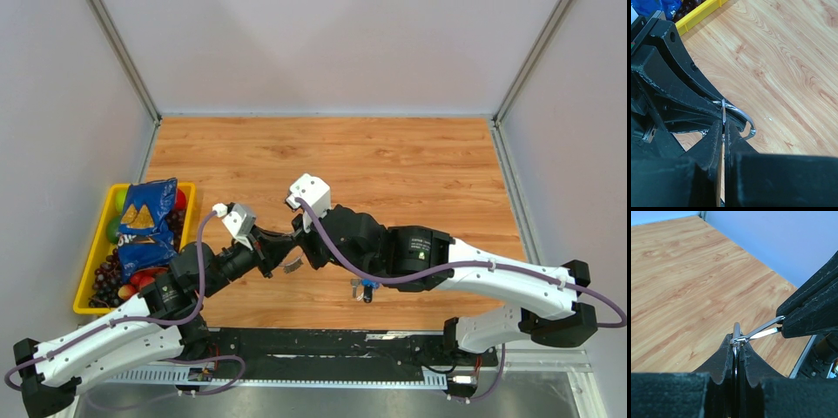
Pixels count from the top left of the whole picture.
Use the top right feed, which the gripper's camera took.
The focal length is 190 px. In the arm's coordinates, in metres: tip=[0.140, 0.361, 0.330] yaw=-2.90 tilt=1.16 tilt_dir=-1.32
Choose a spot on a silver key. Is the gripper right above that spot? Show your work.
Silver key: pixel (723, 113)
Where the gripper would land: (726, 146)
Offset right in the picture ~ 0.006 m
Offset up in the picture ~ 0.013 m
Picture right, in the arm's axes = (cos(yaw), sin(yaw)) = (cos(-2.90), sin(-2.90)) = (-0.971, -0.239)
Picture up, in the arm's axes = (-sin(yaw), cos(yaw)) = (0.239, -0.971)
Move = offset right * picture right + offset up * picture up = 0.006 * (-0.971, -0.239) + 0.013 * (0.239, -0.971) = (-0.003, -0.014) m
Goal = tip + move = (0.140, 0.361) + (-0.003, -0.014) = (0.137, 0.347) m
Length of the move = sqrt((-0.003)**2 + (-0.014)**2) = 0.014 m
Lined up (within 0.02 m)? 0.014 < 0.02, so yes
